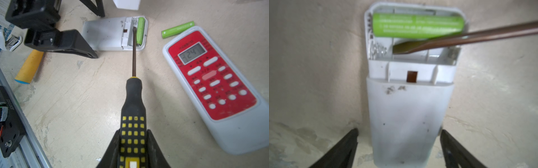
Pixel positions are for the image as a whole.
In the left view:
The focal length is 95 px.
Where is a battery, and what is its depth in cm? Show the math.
Location: (140, 30)
Endpoints: (138, 45), (142, 17)
Apparent size = √((142 − 138)² + (45 − 17)²) = 28 px
Real size ≈ 4.4 cm
Distance from the camera = focal length × real size / apparent size = 95 × 4.4 / 28 = 14.9 cm
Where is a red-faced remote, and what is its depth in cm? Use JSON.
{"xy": [211, 81], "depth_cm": 10.3}
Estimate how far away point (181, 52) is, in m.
0.120
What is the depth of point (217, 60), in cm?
10.5
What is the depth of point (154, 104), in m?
0.135
